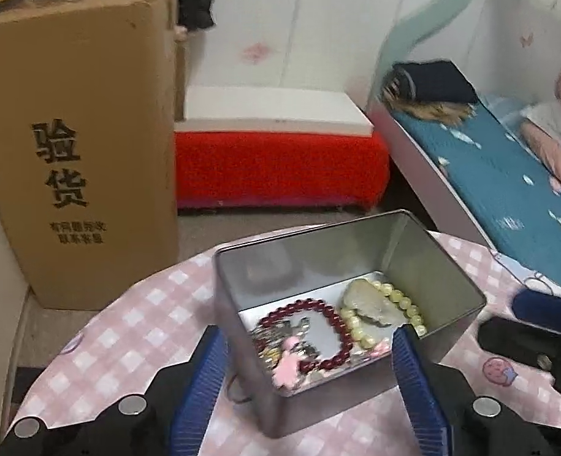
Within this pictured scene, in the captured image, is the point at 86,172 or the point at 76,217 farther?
the point at 76,217

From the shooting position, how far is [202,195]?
4.261 feet

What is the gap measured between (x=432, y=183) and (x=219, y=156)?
688 millimetres

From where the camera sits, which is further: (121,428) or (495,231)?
(495,231)

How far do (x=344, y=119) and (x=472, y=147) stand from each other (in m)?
0.474

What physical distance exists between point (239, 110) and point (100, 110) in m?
0.638

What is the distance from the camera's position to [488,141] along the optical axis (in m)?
1.280

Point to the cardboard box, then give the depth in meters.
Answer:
(78,146), 0.704 meters

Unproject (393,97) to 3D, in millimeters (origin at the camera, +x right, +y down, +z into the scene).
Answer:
(428, -504, 1355)

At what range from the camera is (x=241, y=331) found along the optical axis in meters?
0.184

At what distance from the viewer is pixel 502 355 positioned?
140mm

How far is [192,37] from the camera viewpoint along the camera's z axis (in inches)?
46.86

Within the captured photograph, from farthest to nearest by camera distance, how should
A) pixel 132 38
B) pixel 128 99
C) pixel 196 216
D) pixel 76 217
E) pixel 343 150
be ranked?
pixel 196 216
pixel 343 150
pixel 76 217
pixel 128 99
pixel 132 38

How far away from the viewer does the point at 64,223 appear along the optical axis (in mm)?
825

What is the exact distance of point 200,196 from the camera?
1304 millimetres

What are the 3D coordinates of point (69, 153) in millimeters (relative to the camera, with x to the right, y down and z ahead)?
(-452, -159, 711)

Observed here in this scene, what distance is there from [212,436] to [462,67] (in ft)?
5.766

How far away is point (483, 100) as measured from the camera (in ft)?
5.148
